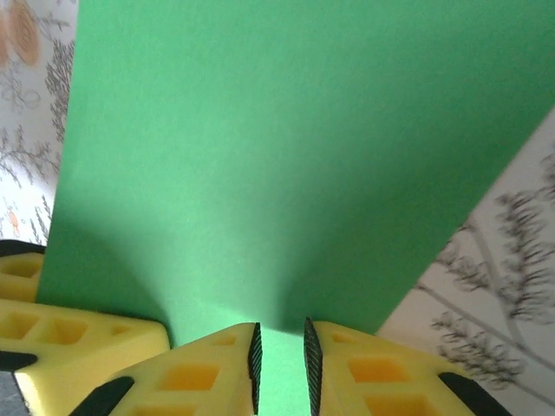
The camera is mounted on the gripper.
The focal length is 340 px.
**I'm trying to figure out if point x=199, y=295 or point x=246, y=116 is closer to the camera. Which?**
Point x=246, y=116.

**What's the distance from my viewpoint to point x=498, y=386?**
Approx. 0.074 meters.

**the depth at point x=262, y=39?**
Approx. 0.081 meters.

